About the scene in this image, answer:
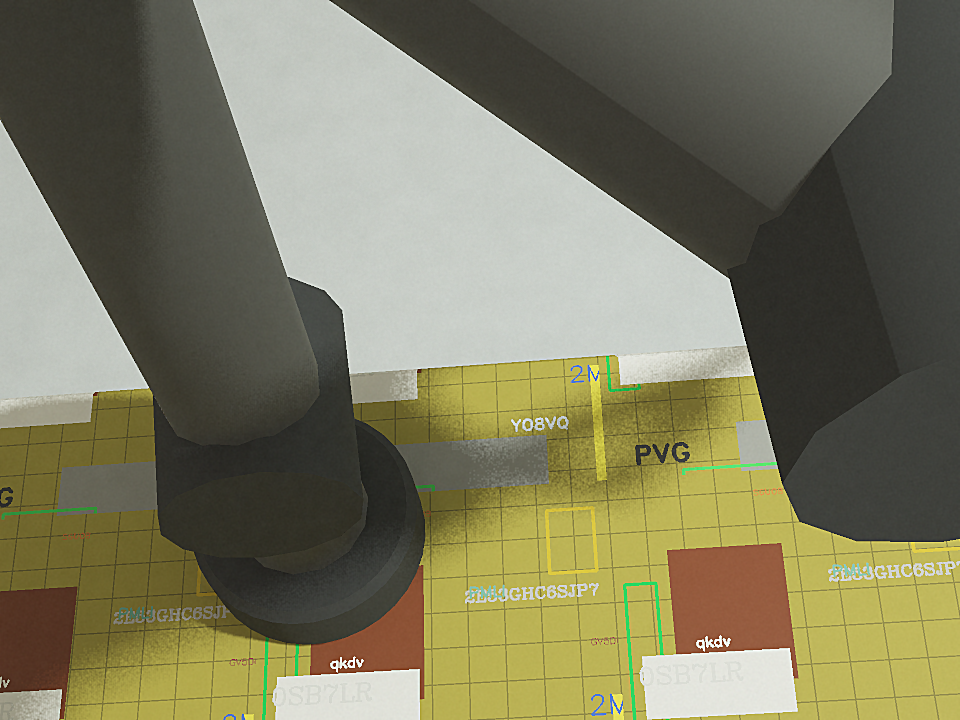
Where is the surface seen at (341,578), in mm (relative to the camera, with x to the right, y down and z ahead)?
(-58, 91, 647)

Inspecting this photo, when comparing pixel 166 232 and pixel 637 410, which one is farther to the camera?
pixel 637 410

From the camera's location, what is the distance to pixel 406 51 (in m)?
0.25

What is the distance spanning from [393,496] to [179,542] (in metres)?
0.12

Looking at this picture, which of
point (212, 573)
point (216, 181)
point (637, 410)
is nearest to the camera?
point (216, 181)

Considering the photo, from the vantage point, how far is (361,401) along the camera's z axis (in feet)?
2.38

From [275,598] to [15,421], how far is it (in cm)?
18.0

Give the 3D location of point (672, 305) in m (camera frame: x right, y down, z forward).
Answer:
(0.219, -0.062, 1.762)

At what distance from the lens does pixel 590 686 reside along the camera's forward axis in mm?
651

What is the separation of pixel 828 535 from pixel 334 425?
237 mm

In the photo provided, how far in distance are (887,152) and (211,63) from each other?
241 mm

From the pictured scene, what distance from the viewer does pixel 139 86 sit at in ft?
1.24

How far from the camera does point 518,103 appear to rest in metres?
0.24

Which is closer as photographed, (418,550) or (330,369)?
(330,369)

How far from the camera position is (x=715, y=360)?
71.8 centimetres

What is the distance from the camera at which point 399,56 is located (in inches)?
77.75

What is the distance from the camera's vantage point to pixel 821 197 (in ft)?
0.73

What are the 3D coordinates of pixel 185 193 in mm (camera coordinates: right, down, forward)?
(-80, -45, 419)

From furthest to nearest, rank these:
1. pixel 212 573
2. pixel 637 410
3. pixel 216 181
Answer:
pixel 637 410 > pixel 212 573 > pixel 216 181

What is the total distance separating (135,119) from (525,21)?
181mm

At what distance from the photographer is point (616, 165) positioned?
0.24 meters

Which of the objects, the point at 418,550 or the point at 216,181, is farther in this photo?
the point at 418,550

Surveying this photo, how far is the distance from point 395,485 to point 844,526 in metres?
0.43
